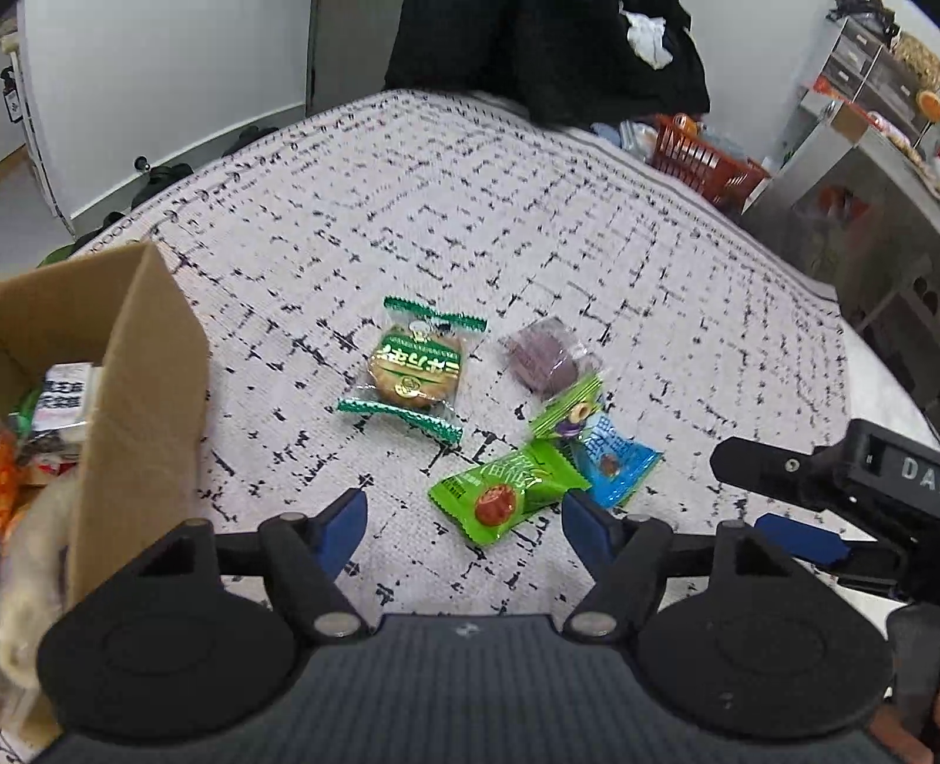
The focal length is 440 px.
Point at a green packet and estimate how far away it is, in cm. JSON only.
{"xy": [491, 497], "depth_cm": 18.7}
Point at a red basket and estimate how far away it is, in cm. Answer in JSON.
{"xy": [726, 181], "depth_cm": 42.1}
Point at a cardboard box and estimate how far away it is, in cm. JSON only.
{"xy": [112, 308], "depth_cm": 16.2}
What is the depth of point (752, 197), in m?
0.501
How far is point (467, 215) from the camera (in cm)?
32.7
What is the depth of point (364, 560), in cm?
18.3
